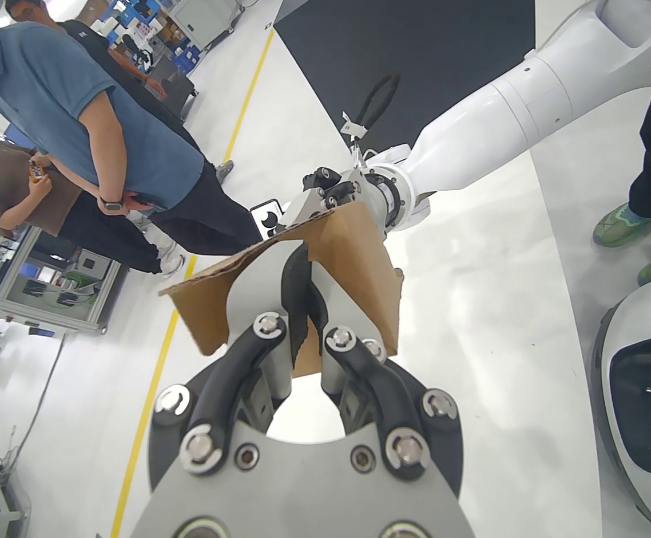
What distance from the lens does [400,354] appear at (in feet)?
1.592

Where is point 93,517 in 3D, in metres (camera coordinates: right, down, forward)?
(-1.583, 1.714, 1.598)

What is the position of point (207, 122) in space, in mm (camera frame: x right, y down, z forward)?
(-1467, -1819, 3234)

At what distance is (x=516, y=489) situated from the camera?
0.345m

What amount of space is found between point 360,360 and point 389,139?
4.268 feet

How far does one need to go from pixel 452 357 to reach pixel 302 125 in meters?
2.138

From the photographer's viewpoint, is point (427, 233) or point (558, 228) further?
point (558, 228)

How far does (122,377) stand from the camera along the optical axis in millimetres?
2015

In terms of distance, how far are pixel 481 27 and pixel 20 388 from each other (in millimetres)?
5714

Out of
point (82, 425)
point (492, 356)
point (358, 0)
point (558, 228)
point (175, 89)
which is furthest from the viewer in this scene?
point (175, 89)

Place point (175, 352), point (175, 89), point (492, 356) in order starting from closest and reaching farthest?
point (492, 356), point (175, 352), point (175, 89)

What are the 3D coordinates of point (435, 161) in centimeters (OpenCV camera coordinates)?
(12.5, -12.2, 31.7)

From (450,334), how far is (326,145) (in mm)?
1720

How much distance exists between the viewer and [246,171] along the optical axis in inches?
89.17

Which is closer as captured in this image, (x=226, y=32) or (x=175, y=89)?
(x=175, y=89)

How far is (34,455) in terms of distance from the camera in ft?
7.602

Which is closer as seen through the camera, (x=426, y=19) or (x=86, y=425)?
(x=426, y=19)

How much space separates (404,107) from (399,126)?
8.3 cm

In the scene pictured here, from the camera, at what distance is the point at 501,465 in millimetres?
363

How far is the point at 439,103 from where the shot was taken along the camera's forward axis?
3.473ft

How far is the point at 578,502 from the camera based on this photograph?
0.308 m

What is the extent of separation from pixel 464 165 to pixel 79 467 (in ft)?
10.211

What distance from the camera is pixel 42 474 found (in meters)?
2.104
